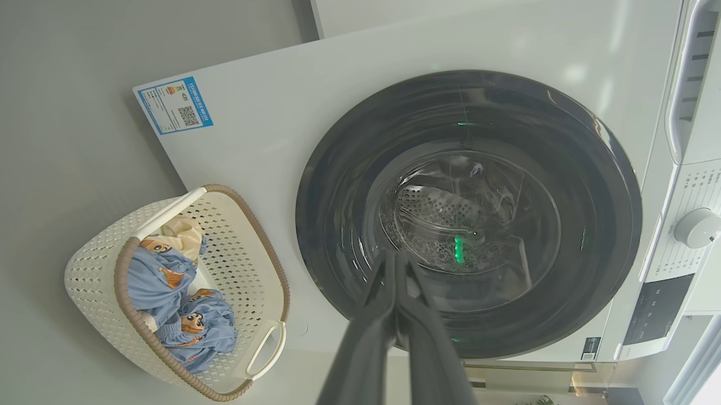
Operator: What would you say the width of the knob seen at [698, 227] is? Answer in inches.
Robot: 2.0
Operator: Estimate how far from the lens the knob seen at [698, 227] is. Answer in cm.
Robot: 38.8
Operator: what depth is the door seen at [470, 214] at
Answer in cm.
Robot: 50.6
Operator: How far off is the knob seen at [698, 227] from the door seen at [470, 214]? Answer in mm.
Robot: 295
